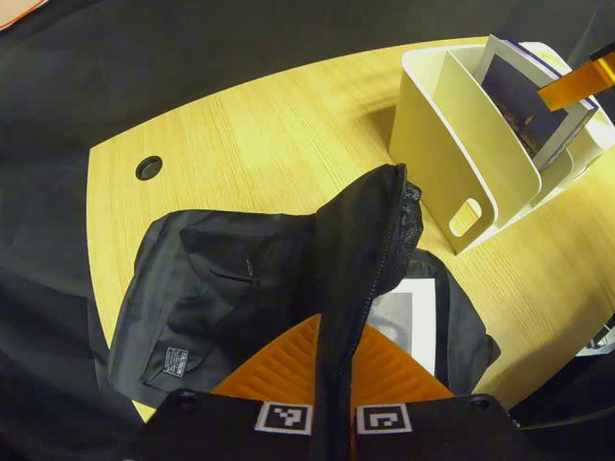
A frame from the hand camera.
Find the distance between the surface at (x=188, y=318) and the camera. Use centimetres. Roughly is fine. ~33 cm
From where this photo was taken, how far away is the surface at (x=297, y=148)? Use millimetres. ~469 mm
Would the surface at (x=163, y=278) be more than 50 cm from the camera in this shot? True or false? False
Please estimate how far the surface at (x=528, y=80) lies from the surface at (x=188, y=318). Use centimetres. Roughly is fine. ~52 cm
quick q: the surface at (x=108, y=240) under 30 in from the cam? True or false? True
